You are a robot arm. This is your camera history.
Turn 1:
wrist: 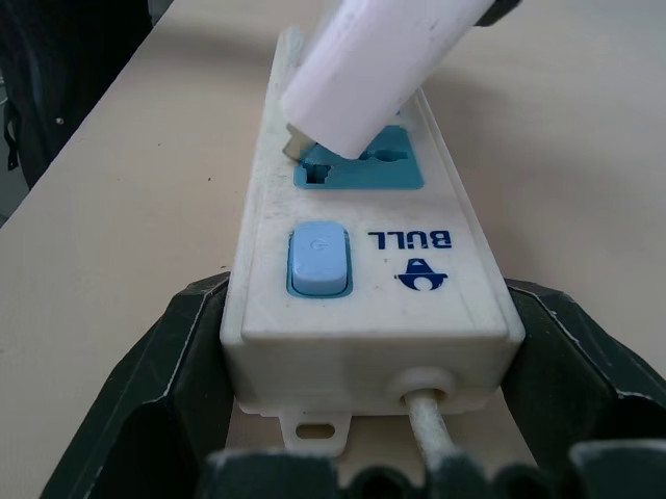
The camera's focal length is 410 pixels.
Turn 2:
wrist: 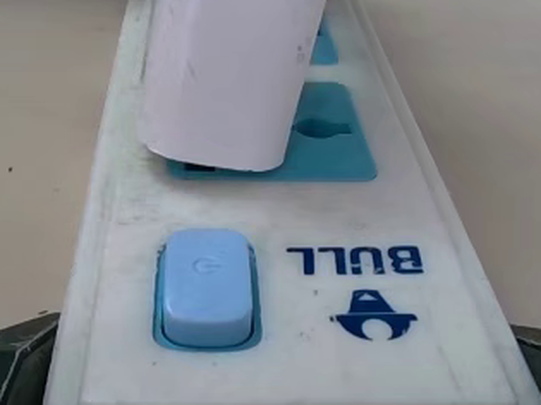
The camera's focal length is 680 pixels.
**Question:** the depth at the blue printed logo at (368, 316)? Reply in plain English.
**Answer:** In this image, the depth of the blue printed logo at (368, 316) is roughly 0.082 m.

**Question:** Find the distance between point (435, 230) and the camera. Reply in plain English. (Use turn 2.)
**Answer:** Point (435, 230) appears at a camera distance of 0.097 m.

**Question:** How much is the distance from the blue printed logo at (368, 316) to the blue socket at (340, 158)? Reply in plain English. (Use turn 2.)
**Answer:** The straight-line distance between the blue printed logo at (368, 316) and the blue socket at (340, 158) is 0.034 m.

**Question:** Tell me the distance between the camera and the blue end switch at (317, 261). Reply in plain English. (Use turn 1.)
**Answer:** The camera sees the blue end switch at (317, 261) at a depth of 0.078 m.

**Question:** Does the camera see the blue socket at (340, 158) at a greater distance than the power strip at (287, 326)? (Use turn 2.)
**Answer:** yes

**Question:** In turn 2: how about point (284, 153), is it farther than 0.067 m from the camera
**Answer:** yes

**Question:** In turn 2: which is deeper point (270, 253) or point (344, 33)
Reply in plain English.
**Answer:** Out of point (270, 253) and point (344, 33), the one further from the camera is point (344, 33).

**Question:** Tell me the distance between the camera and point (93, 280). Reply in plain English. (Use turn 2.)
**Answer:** Point (93, 280) has a depth from the camera of 0.084 m.

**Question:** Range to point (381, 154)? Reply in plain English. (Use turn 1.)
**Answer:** Point (381, 154) lies at roughly 0.112 m from the camera.

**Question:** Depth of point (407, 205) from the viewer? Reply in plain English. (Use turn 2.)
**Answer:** Seen from the camera, point (407, 205) lies at a depth of 0.101 m.

